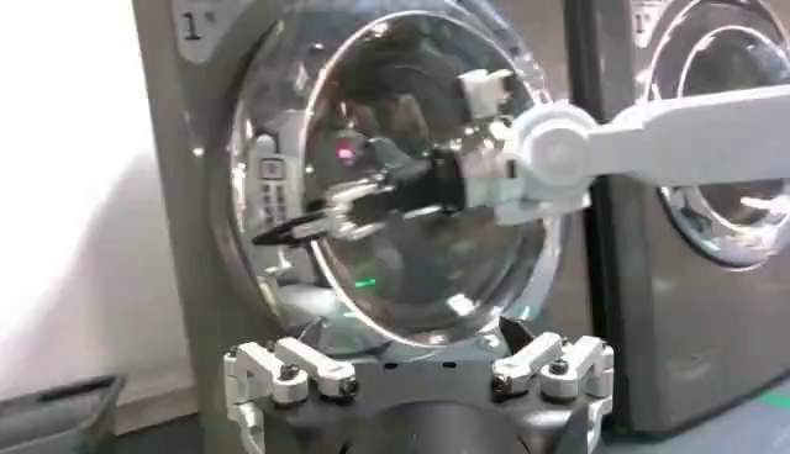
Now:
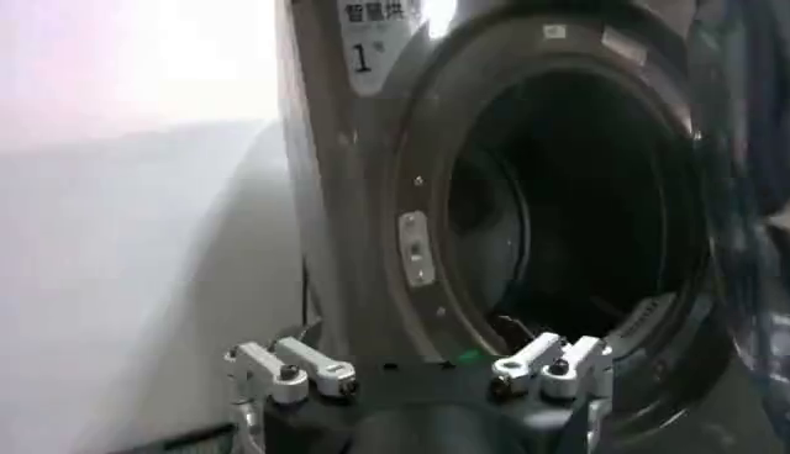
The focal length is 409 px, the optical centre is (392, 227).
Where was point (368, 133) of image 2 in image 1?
[196, 98]
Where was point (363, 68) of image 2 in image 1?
[192, 36]
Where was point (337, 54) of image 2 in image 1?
[168, 20]
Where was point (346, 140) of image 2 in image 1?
[175, 103]
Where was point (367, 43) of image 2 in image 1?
[198, 12]
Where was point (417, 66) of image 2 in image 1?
[249, 38]
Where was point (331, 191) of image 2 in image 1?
[162, 151]
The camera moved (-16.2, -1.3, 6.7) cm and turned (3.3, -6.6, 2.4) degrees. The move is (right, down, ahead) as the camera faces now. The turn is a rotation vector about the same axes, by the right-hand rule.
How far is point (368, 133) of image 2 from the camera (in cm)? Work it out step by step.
Match in image 1: (196, 98)
Lens distortion: small
Without the rotation = (196, 98) rotated by (-3.3, 6.6, -2.4) degrees = (249, 136)
Disparity in x = 249 - 368 = -119 px
Pixels from centre = 249 - 392 = -143 px
Depth = (focal length * move right - pixels from centre * move ahead) / disparity = (409 * (-16.2) - (-143) * 6.7) / (-119) = (-6625.8 - (-958.1)) / (-119) = -5667.7 / (-119) = 47.6 cm
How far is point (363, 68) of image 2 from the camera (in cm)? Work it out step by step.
Match in image 1: (192, 36)
Lens distortion: small
Without the rotation = (192, 36) rotated by (-3.3, 6.6, -2.4) degrees = (245, 79)
Disparity in x = 245 - 363 = -118 px
Pixels from centre = 245 - 392 = -147 px
Depth = (focal length * move right - pixels from centre * move ahead) / disparity = (409 * (-16.2) - (-147) * 6.7) / (-118) = (-6625.8 - (-984.9)) / (-118) = -5640.9 / (-118) = 47.8 cm
